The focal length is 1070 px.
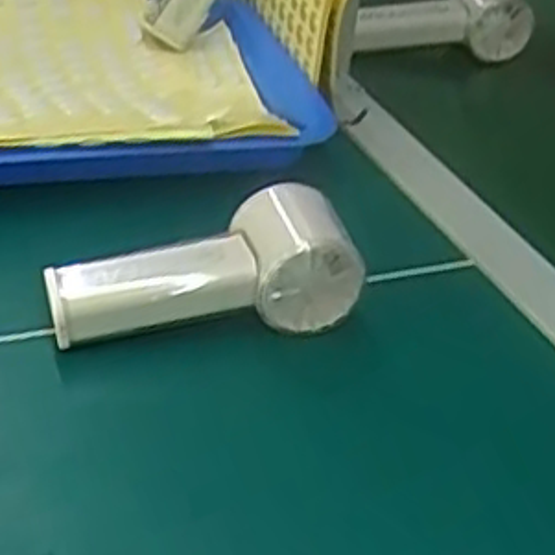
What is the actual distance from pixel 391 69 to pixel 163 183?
0.30 m

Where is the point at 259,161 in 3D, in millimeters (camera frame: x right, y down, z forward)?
(-11, -71, 652)

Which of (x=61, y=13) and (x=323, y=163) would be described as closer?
(x=323, y=163)

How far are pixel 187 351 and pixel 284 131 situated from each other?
0.598 ft

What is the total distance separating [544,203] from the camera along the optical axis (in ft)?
4.04

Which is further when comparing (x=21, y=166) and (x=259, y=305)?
(x=21, y=166)

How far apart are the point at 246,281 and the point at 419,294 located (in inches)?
4.45

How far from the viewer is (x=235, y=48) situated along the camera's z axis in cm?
79.0

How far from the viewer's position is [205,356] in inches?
20.43

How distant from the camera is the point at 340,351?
0.55 meters

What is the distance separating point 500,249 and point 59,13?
0.39m

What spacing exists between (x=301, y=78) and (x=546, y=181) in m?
0.57

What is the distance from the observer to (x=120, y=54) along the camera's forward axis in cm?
77.4

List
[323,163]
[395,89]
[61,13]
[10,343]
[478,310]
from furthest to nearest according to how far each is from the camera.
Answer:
[395,89], [61,13], [323,163], [478,310], [10,343]

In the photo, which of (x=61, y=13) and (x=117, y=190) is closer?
(x=117, y=190)

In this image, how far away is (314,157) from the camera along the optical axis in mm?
670

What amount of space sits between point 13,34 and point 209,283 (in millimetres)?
336

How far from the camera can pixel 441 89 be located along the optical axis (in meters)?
0.89

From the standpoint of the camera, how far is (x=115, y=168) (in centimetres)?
62.1

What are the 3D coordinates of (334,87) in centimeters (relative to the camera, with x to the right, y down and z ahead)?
(4.0, -13.3, 75.1)

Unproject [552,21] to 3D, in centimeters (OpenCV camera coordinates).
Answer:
(34.7, -32.4, 137.8)

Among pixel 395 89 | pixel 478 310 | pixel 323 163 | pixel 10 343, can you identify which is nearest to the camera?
pixel 10 343

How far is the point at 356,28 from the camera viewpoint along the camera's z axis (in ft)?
2.69
